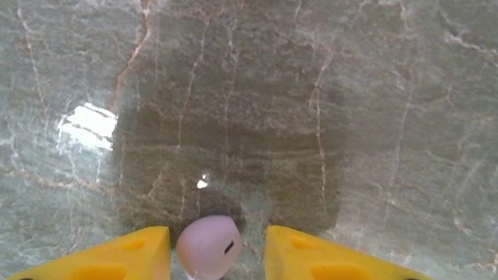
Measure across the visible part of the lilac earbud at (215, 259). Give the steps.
Real span ≈ 1.5 cm
Endpoints: (186, 274), (242, 246)
Span in the image = √((242 - 186)² + (274 - 246)²) = 63 px
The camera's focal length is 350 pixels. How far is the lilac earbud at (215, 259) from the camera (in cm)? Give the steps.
Distance from the camera = focal length · real span / span in the image = 350 · 1.5 / 63 = 8.3 cm
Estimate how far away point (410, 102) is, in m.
0.076
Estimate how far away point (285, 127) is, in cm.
8.0
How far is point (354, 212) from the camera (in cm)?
8.8
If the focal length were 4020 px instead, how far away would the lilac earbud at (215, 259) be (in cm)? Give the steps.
Distance from the camera = focal length · real span / span in the image = 4020 · 1.5 / 63 = 95.7 cm
